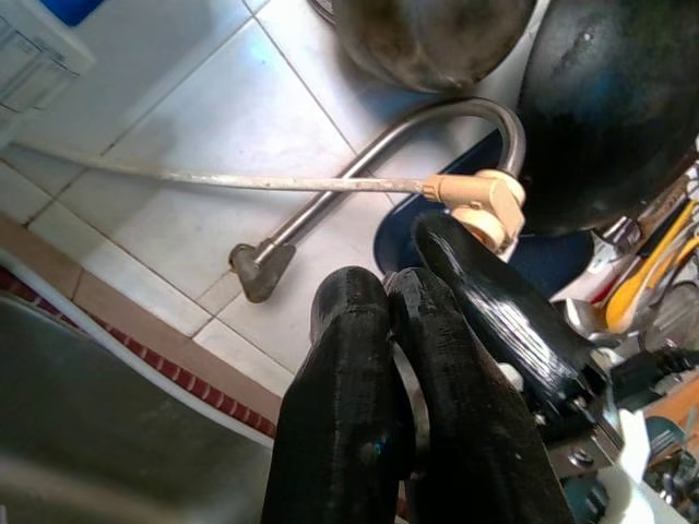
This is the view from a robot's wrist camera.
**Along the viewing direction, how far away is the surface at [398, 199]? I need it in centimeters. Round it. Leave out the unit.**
52

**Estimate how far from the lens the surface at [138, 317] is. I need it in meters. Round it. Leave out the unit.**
0.44

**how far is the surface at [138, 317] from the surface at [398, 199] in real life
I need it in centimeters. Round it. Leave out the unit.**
31

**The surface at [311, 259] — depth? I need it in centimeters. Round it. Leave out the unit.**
51

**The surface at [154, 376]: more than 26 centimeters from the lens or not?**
Yes.

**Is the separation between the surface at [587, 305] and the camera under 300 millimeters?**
No.

